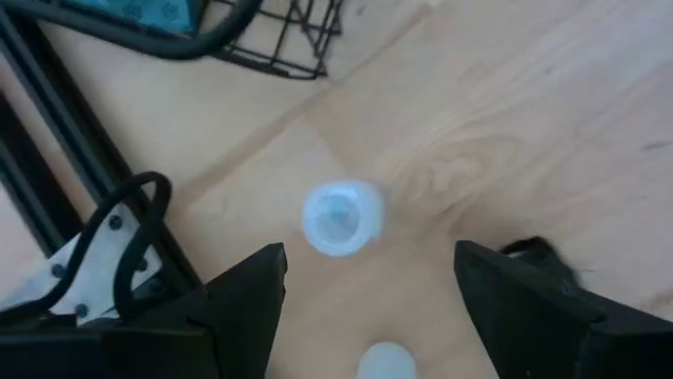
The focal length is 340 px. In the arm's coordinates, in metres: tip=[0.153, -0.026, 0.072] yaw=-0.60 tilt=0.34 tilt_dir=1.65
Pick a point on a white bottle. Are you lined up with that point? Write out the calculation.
White bottle: at (342, 219)
Spot straight below the gripper: (391, 212)
Gap right in the picture ≈ -0.018 m
Gap up in the picture ≈ 0.003 m
Picture right, in the arm's axes = (cos(yaw), sin(yaw)) = (cos(-0.60), sin(-0.60)) = (0.825, -0.565)
Picture up, in the arm's axes = (-sin(yaw), cos(yaw)) = (0.565, 0.825)
Move = gap right × picture right + gap up × picture up = -0.018 × (0.825, -0.565) + 0.003 × (0.565, 0.825) = (-0.013, 0.013) m
Target = tip + move = (0.153, -0.026) + (-0.013, 0.013) = (0.140, -0.013) m
Distance to move = √((-0.013)² + 0.013²) = 0.018 m
Lined up (within 0.02 m)? 0.018 < 0.02, so yes
